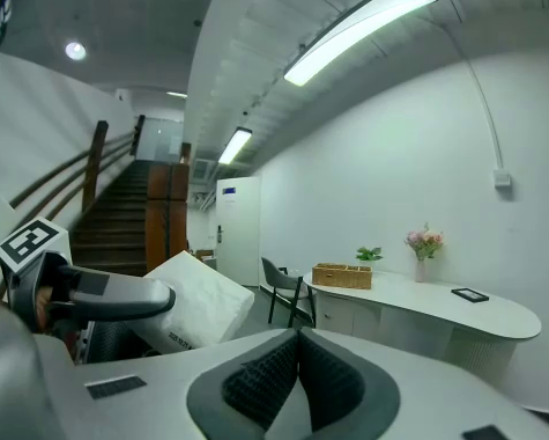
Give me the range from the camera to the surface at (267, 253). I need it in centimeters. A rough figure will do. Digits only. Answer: 294
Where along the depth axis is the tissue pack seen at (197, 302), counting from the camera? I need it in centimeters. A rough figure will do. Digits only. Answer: 15
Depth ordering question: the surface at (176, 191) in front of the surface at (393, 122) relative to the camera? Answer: Yes
